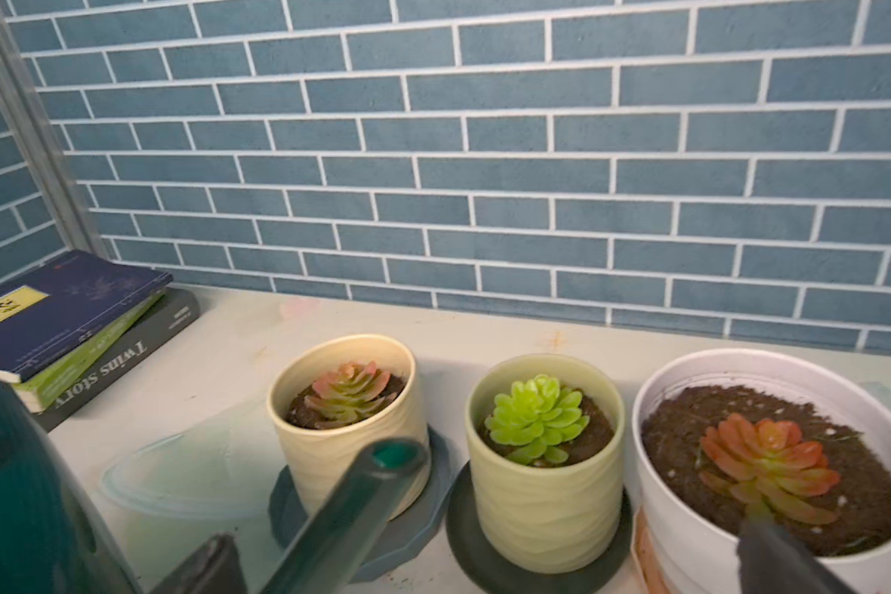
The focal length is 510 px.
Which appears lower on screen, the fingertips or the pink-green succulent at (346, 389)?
the fingertips

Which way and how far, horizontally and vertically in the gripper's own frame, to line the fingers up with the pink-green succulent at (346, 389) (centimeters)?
left 9.8 and down 15.4

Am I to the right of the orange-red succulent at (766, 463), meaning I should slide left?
no

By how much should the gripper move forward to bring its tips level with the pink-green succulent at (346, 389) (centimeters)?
22.5

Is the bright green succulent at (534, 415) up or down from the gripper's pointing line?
down

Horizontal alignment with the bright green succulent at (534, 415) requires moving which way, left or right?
right

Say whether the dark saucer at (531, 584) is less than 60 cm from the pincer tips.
yes

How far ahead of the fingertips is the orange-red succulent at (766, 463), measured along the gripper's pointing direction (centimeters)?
13.0

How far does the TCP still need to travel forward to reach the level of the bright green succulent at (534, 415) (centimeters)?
18.5

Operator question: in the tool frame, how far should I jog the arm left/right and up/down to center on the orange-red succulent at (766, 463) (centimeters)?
right 14.7 and down 11.8

